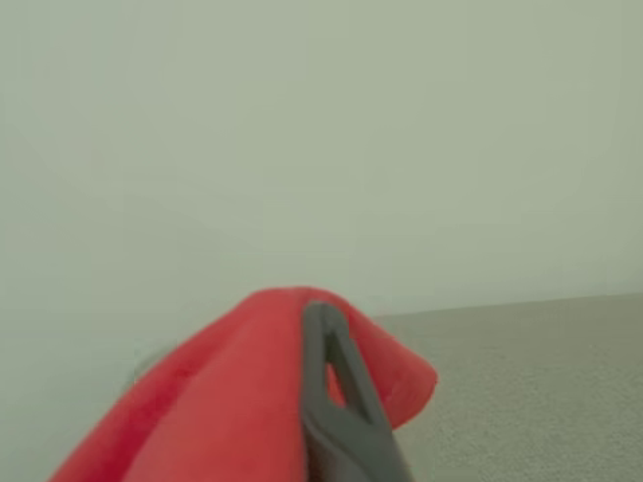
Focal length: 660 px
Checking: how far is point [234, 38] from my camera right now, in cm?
About 59.9 cm.
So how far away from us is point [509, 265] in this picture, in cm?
About 76.0 cm.
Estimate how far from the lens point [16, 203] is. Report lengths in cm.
About 59.4 cm.
